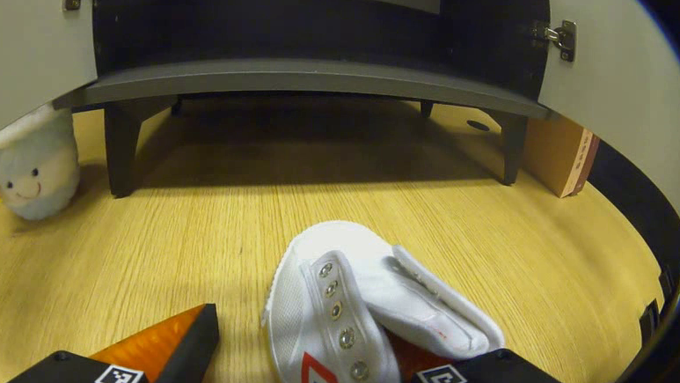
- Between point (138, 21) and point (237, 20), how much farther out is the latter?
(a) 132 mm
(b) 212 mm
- a
